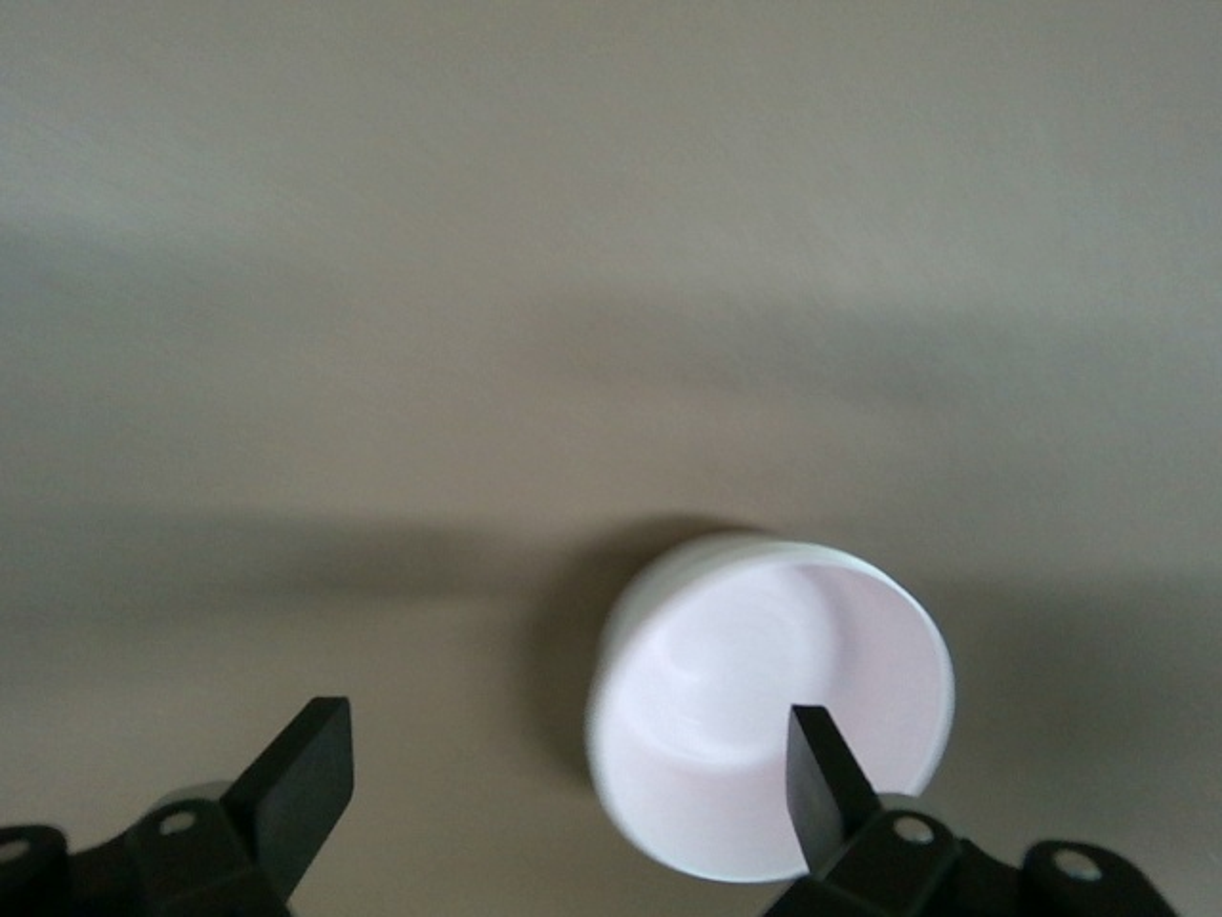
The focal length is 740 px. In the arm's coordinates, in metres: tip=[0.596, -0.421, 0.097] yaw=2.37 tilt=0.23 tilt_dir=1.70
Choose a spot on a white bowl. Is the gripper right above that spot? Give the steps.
White bowl: at (739, 629)
Going straight down, the gripper lands at: (537, 585)
Offset right in the image: about 0.068 m
Offset up in the image: about -0.015 m
Image right, in the arm's axes = (cos(yaw), sin(yaw)) = (cos(2.37), sin(2.37)) = (-0.717, 0.697)
Image up, in the arm's axes = (-sin(yaw), cos(yaw)) = (-0.697, -0.717)
Move = offset right * image right + offset up * image up = 0.068 * (-0.717, 0.697) + (-0.015) * (-0.697, -0.717) = (-0.038, 0.058) m
Goal = tip + move = (0.596, -0.421) + (-0.038, 0.058) = (0.558, -0.363) m
Length of the move = sqrt((-0.038)^2 + 0.058^2) = 0.069 m
Lined up (within 0.02 m)? 0.069 >= 0.02, so no
